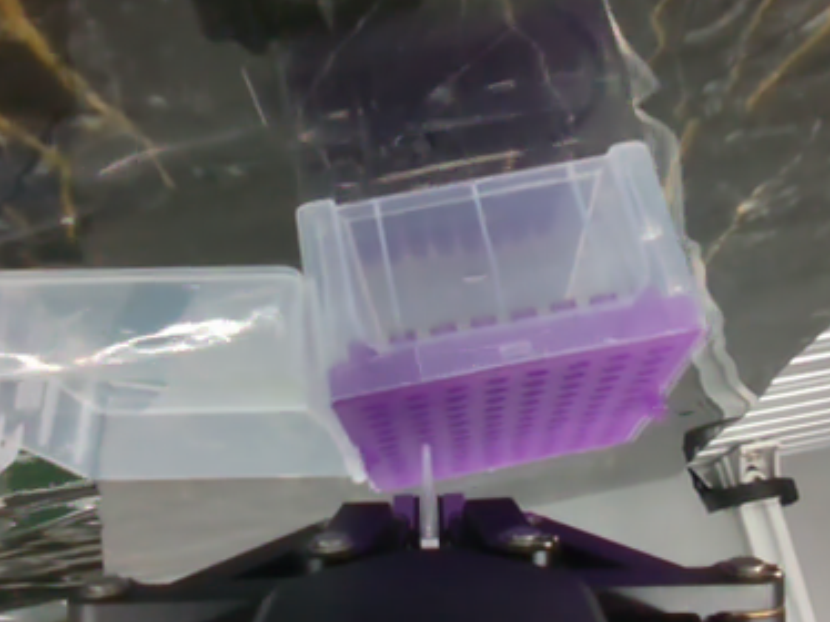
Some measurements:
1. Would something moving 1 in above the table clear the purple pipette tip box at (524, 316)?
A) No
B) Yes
A) No
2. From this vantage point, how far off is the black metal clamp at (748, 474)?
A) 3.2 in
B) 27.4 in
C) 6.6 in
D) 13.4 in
B) 27.4 in
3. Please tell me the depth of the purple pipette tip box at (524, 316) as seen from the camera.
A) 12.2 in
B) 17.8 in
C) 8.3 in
C) 8.3 in
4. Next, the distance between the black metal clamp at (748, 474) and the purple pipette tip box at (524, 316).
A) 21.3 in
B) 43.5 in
A) 21.3 in
